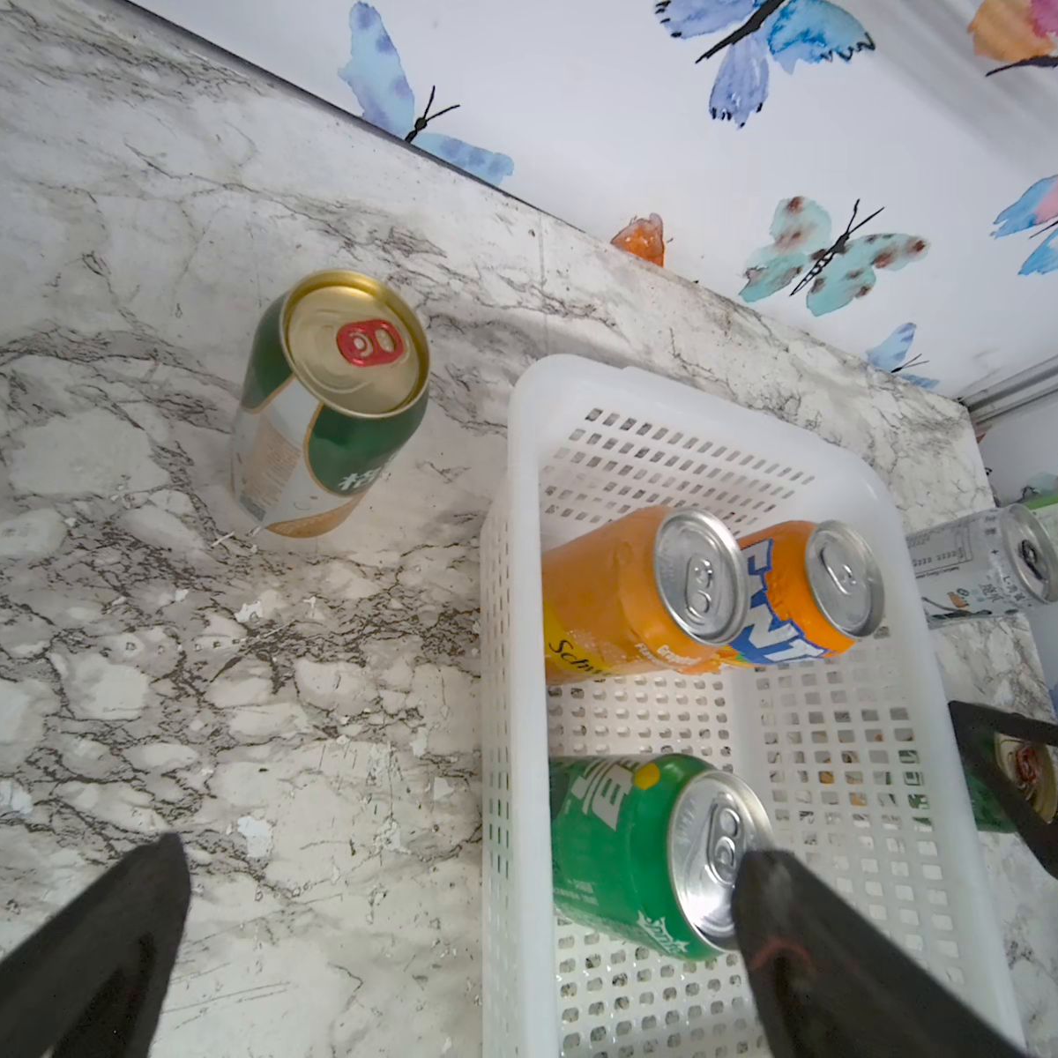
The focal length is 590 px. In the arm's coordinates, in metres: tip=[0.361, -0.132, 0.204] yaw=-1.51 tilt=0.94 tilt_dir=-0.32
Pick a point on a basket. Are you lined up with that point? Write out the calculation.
Basket: pixel (835, 736)
Spot straight below the gripper: (258, 825)
Offset right in the image ≈ 0.300 m
Offset up in the image ≈ 0.040 m
Image right, in the arm's axes = (cos(yaw), sin(yaw)) = (cos(-1.51), sin(-1.51)) = (0.061, -0.998)
Image up, in the arm's axes = (-sin(yaw), cos(yaw)) = (0.998, 0.061)
Move = offset right × image right + offset up × image up = 0.300 × (0.061, -0.998) + 0.040 × (0.998, 0.061) = (0.058, -0.297) m
Goal = tip + move = (0.361, -0.132) + (0.058, -0.297) = (0.419, -0.429) m
Distance to move = √(0.058² + (-0.297)²) = 0.303 m
Lined up (within 0.02 m)? 0.303 ≥ 0.02, so no
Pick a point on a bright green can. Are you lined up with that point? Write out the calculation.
Bright green can: pixel (659, 824)
Spot straight below the gripper: (258, 825)
Offset right in the image ≈ 0.110 m
Offset up in the image ≈ 0.002 m
Image right, in the arm's axes = (cos(yaw), sin(yaw)) = (cos(-1.51), sin(-1.51)) = (0.061, -0.998)
Image up, in the arm's axes = (-sin(yaw), cos(yaw)) = (0.998, 0.061)
Move = offset right × image right + offset up × image up = 0.110 × (0.061, -0.998) + 0.002 × (0.998, 0.061) = (0.009, -0.110) m
Goal = tip + move = (0.361, -0.132) + (0.009, -0.110) = (0.370, -0.242) m
Distance to move = √(0.009² + (-0.110)²) = 0.110 m
Lined up (within 0.02 m)? 0.110 ≥ 0.02, so no
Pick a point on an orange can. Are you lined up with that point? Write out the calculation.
Orange can: pixel (647, 592)
Spot straight below the gripper: (258, 825)
Offset right in the image ≈ 0.113 m
Offset up in the image ≈ 0.078 m
Image right, in the arm's axes = (cos(yaw), sin(yaw)) = (cos(-1.51), sin(-1.51)) = (0.061, -0.998)
Image up, in the arm's axes = (-sin(yaw), cos(yaw)) = (0.998, 0.061)
Move = offset right × image right + offset up × image up = 0.113 × (0.061, -0.998) + 0.078 × (0.998, 0.061) = (0.085, -0.108) m
Goal = tip + move = (0.361, -0.132) + (0.085, -0.108) = (0.446, -0.240) m
Distance to move = √(0.085² + (-0.108)²) = 0.137 m
Lined up (within 0.02 m)? 0.137 ≥ 0.02, so no
